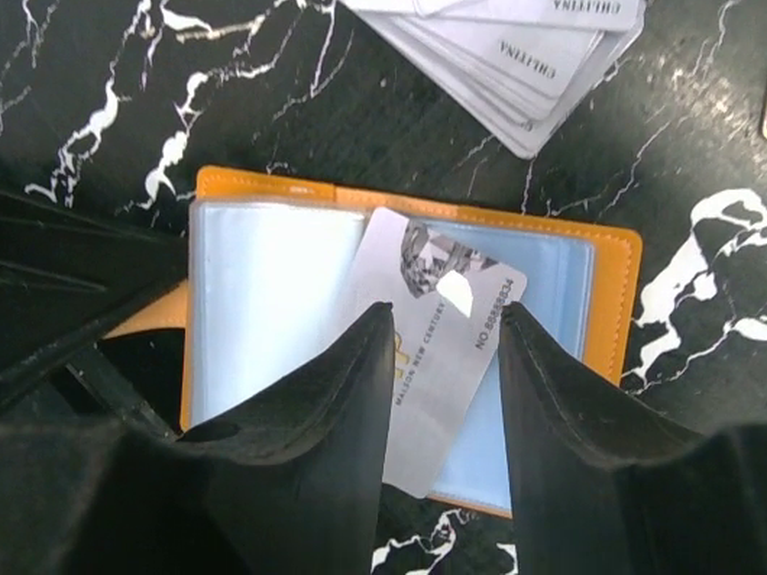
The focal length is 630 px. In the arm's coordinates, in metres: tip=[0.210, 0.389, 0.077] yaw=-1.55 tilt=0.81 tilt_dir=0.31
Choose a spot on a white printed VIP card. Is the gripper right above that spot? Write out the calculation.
White printed VIP card: pixel (445, 286)
Where the gripper would land: (492, 278)
Error right in the picture ≈ -0.015 m
Error up in the picture ≈ -0.003 m
Picture right, in the arm's axes = (cos(yaw), sin(yaw)) = (cos(-1.55), sin(-1.55)) = (0.021, -1.000)
Picture up, in the arm's axes = (-sin(yaw), cos(yaw)) = (1.000, 0.021)
Move = error right × picture right + error up × picture up = -0.015 × (0.021, -1.000) + (-0.003) × (1.000, 0.021) = (-0.003, 0.015) m
Goal = tip + move = (0.210, 0.389) + (-0.003, 0.015) = (0.207, 0.404) m
Distance to move = √((-0.003)² + 0.015²) = 0.015 m
Lined up (within 0.02 m)? 0.015 < 0.02, so yes
